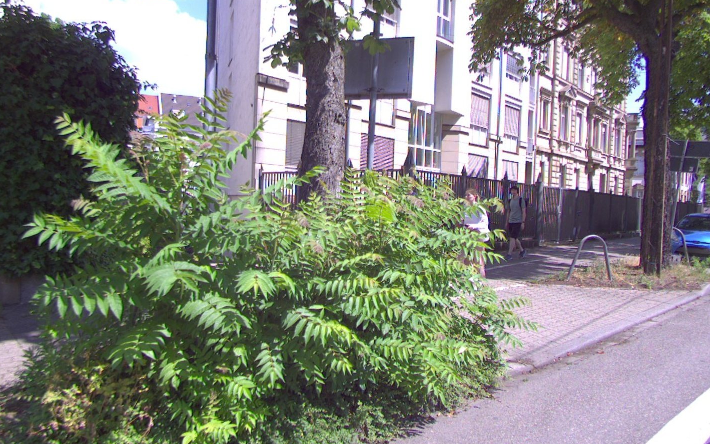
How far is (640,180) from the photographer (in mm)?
54669

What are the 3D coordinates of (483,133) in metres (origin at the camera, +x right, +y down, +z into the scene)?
(6.61, -4.42, 26.49)

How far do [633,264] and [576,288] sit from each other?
11.8ft

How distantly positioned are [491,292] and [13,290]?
671 centimetres

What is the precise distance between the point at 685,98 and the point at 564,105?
38.1 ft

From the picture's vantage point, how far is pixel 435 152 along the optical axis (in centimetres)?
2532

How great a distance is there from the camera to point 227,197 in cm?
307

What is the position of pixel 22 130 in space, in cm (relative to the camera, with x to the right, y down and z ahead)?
(-352, -93, 496)

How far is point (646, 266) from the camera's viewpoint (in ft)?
37.4

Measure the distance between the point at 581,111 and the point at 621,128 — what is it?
31.1 feet

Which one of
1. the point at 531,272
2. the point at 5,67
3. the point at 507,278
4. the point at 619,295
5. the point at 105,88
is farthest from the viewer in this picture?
the point at 531,272

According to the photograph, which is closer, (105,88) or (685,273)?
(105,88)

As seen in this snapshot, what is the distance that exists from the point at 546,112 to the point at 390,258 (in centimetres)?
3201

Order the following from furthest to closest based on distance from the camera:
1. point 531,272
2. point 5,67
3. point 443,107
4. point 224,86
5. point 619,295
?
point 443,107, point 531,272, point 619,295, point 5,67, point 224,86

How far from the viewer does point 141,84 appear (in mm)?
6189

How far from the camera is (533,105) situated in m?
30.6

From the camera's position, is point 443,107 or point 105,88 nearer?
point 105,88

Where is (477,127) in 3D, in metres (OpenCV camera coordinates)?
(6.17, -4.65, 25.97)

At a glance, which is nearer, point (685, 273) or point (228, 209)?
point (228, 209)

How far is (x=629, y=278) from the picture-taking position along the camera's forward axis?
1012cm

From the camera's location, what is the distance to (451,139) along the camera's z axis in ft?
79.8

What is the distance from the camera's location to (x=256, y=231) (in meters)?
3.07

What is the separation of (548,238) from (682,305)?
9233 mm
